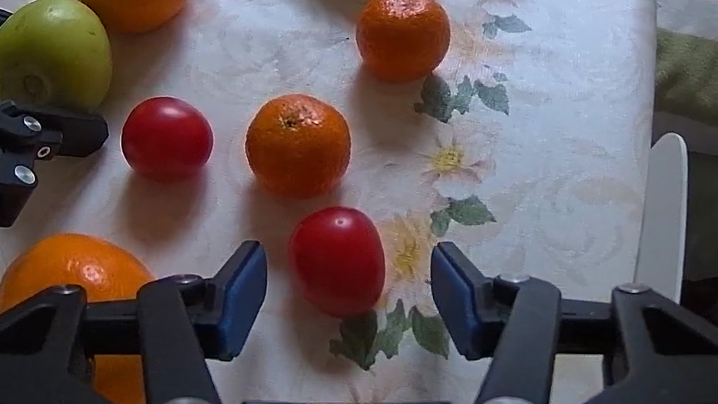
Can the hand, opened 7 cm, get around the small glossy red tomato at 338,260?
Yes
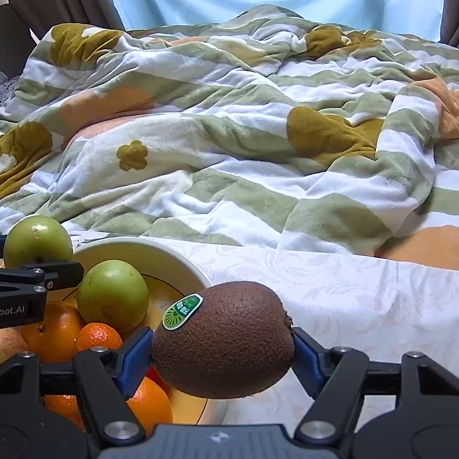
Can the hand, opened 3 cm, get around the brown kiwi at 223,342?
No
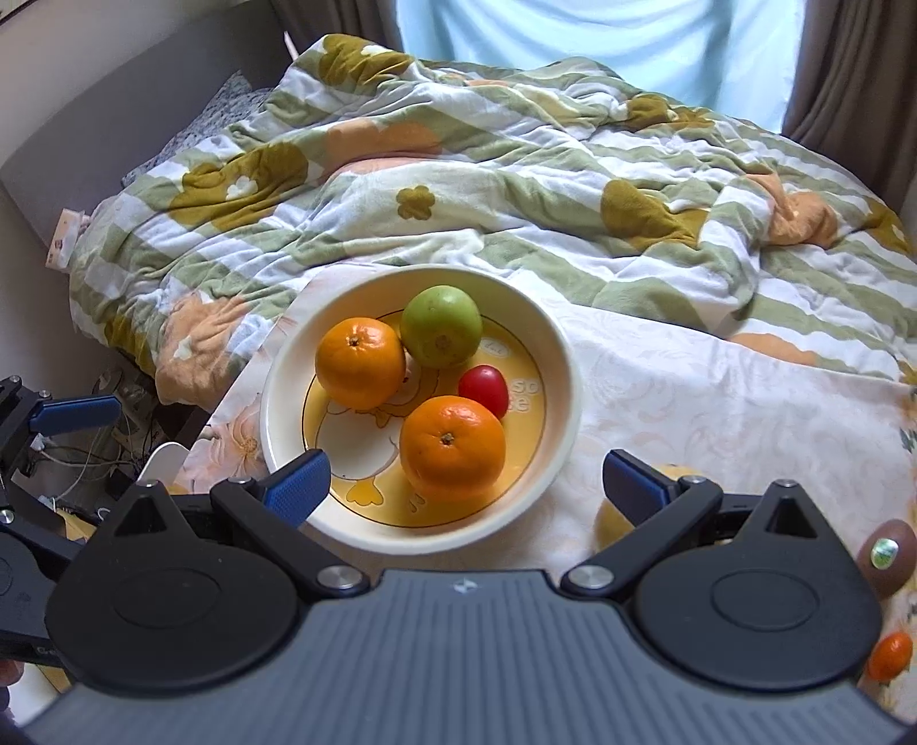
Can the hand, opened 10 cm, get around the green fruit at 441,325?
Yes
